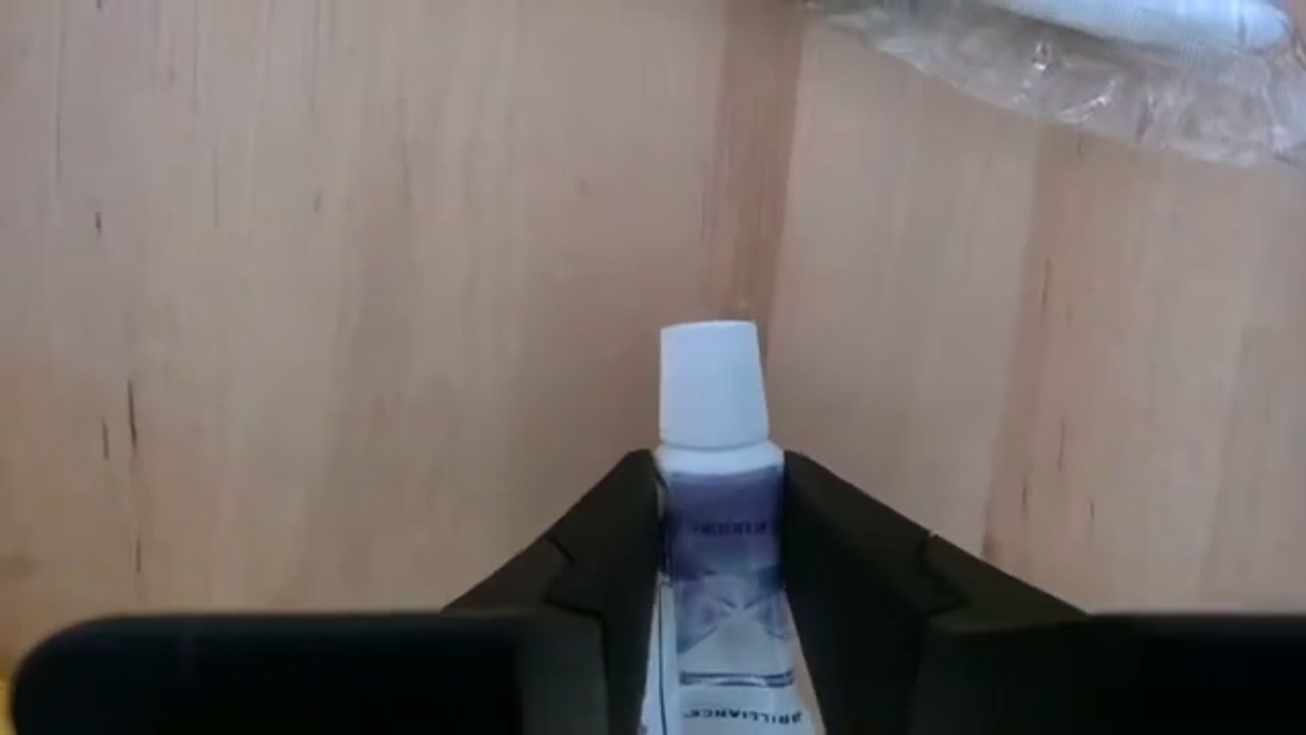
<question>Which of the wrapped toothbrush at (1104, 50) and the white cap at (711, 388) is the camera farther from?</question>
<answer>the wrapped toothbrush</answer>
